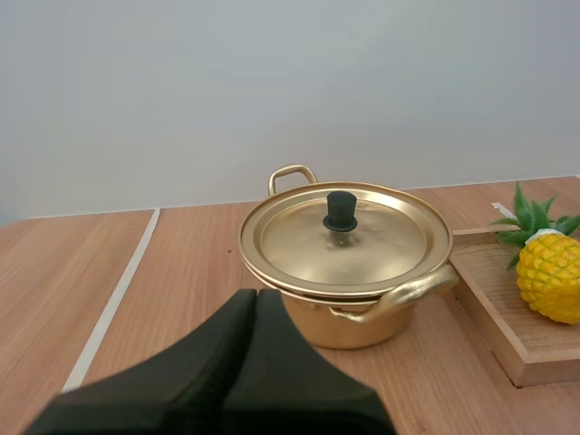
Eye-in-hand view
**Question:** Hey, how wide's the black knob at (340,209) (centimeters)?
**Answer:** About 2.1 centimeters across.

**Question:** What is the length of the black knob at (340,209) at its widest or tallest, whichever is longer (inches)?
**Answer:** 1.3 inches, roughly.

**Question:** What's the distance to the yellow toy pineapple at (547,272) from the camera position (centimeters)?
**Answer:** The depth is 25.5 centimeters.

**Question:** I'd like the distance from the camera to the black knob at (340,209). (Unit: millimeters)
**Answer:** The black knob at (340,209) sits about 273 millimeters away.

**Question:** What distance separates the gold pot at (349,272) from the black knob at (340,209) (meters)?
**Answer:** Around 0.053 meters, point to point.

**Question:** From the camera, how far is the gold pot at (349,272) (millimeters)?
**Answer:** 242 millimeters.

